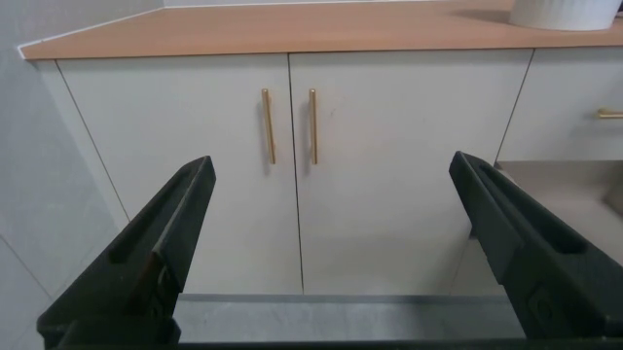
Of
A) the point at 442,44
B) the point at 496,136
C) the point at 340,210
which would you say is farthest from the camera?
the point at 340,210

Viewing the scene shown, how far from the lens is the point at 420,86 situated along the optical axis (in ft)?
1.76

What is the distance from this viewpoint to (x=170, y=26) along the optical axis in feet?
2.11

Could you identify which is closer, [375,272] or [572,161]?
[572,161]

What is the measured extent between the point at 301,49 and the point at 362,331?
0.76 metres

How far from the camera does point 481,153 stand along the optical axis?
0.61m

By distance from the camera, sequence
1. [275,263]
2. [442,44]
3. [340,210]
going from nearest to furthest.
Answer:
[442,44]
[340,210]
[275,263]

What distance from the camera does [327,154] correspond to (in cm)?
61.7

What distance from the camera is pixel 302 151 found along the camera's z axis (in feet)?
2.02

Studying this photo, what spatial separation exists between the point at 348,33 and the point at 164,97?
0.34m

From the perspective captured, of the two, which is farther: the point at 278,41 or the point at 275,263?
the point at 275,263

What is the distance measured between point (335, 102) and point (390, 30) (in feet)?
0.54

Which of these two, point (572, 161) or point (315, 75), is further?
point (572, 161)

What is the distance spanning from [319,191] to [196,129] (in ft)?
0.89

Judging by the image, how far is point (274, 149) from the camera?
1.918 feet

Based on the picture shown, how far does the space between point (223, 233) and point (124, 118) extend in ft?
1.06

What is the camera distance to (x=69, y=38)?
22.37 inches

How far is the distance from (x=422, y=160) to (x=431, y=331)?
54.7 cm

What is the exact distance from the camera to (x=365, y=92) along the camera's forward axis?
0.55 meters

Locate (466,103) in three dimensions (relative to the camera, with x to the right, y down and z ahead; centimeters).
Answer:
(27.5, -13.5, 55.5)

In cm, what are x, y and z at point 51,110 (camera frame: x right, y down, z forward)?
(-46.7, -12.6, 56.8)

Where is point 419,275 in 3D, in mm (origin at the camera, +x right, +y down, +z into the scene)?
(284, 249, 826)

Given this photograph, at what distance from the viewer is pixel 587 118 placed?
1.866 feet
